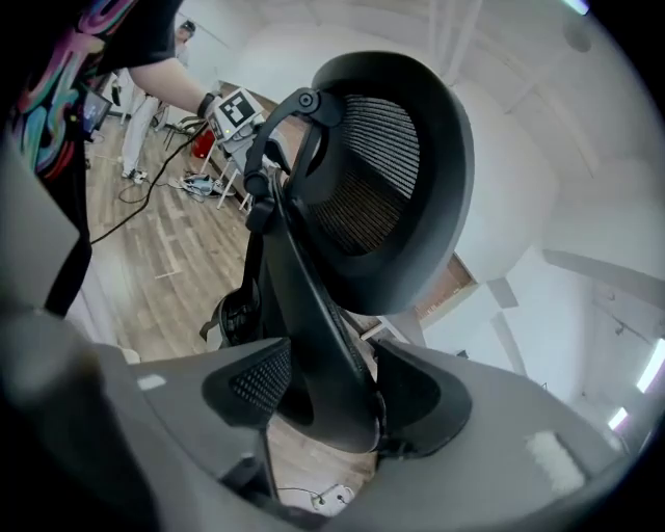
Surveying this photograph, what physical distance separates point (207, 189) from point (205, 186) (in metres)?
0.045

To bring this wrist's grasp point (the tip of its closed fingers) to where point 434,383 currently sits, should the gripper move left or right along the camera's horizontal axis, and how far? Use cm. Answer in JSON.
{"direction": "right", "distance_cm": 5.6}

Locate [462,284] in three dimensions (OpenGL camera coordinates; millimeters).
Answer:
(1346, -210, -1368)

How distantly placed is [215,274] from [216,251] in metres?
0.253

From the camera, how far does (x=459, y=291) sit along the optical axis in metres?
1.395

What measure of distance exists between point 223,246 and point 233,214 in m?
0.614

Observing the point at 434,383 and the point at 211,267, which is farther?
the point at 211,267

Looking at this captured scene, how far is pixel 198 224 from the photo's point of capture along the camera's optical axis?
1189mm

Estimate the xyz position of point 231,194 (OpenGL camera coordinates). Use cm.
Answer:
(-138.7, 93.3, -178.0)

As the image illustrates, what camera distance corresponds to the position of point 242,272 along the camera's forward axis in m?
1.261

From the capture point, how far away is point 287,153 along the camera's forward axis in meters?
0.302

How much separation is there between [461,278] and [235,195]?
300.7cm

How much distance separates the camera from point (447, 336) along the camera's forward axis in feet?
4.619

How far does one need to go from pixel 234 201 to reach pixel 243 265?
45.03 inches

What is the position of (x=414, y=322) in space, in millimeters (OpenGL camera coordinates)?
(673, -495, -1198)

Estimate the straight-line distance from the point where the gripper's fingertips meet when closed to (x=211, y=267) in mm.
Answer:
1361

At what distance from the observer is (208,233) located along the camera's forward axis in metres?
1.222

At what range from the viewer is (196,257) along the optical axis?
3.305ft

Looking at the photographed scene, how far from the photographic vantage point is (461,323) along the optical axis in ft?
4.393

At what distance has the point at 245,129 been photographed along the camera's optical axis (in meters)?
0.215

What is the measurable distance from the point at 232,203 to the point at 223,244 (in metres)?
0.840
